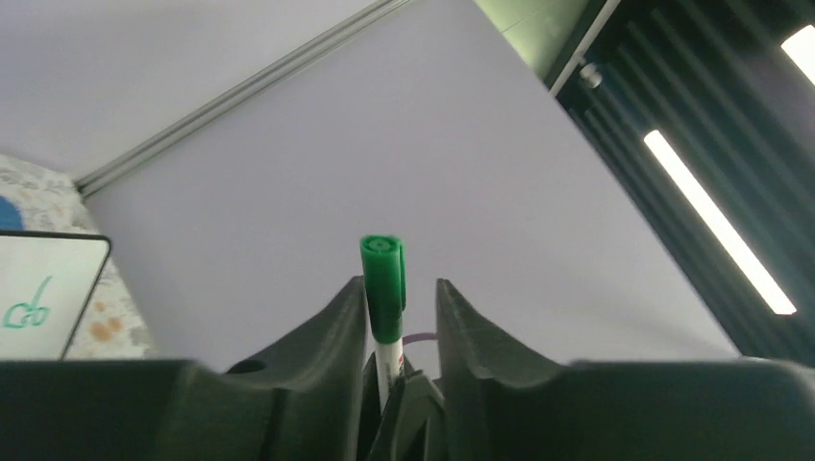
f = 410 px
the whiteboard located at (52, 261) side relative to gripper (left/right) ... left
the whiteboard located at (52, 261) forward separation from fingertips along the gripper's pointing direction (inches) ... 6.4
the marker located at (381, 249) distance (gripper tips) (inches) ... 1.4
